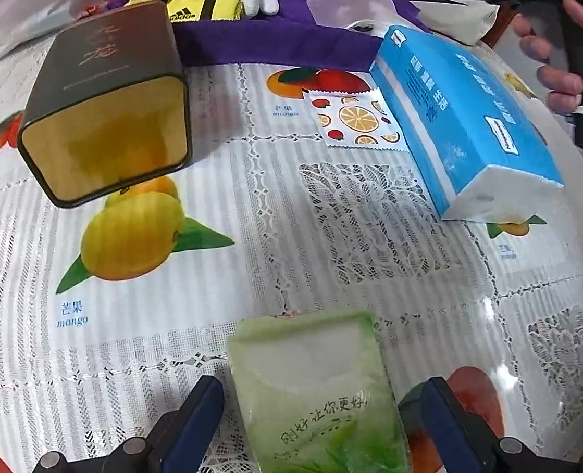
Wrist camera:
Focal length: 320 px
The depth of pixel (397, 69) exceeds that of pixel (295, 228) by 5.1cm.
The z-distance from the camera to pixel (384, 85) is 23.1cm.
The real-world distance between pixel (384, 85) and pixel (379, 32) is approximately 7.0cm.
From pixel (197, 197) to pixel (397, 69) it is 17.1cm.
Measured from the camera, pixel (339, 303) is 14.1cm away.
Looking through the camera, pixel (379, 32) is about 24.4cm away.
Looking through the camera, pixel (386, 302) is about 14.5cm away.
The camera depth at pixel (197, 197) is 15.8cm.
